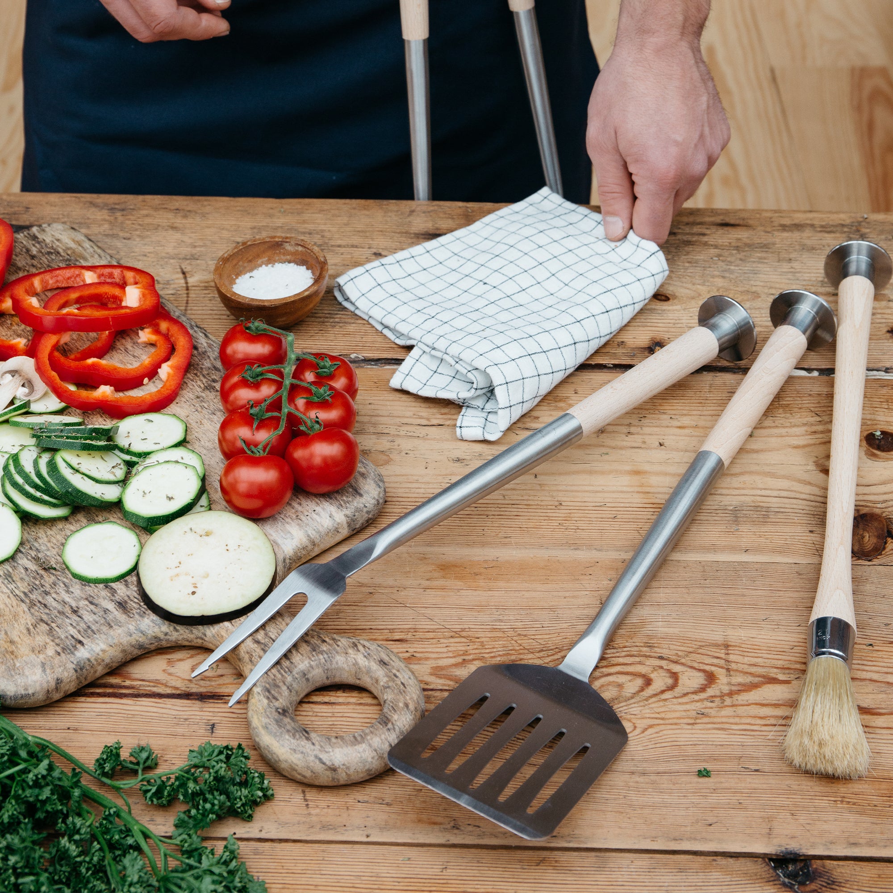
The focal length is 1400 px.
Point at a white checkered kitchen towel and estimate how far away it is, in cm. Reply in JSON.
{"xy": [503, 305], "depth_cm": 86.5}
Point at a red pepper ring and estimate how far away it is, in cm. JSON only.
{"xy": [109, 392], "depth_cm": 80.1}
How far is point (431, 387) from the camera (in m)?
0.825
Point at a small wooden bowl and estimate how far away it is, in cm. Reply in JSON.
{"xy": [262, 258], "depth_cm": 88.2}
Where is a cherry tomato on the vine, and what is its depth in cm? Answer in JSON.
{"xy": [256, 485], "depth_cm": 72.2}
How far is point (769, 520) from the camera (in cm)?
75.3
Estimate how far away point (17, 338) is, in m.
0.845
